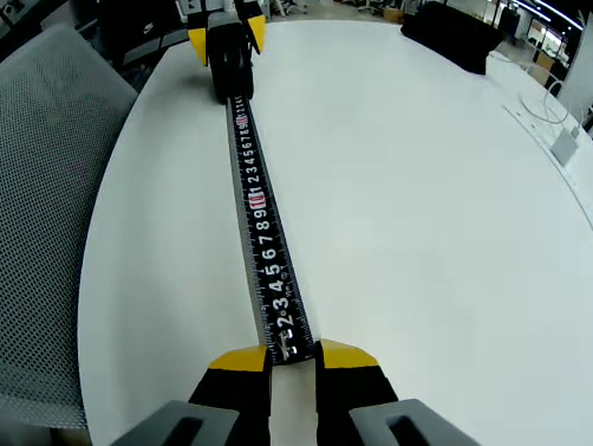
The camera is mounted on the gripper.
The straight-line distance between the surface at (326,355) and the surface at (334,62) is 0.367 m.
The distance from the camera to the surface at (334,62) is 0.312 m.
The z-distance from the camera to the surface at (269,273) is 0.140 m.
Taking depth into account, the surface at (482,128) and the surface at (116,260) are 0.409 m apart.
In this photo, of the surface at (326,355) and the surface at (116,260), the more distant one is the surface at (116,260).
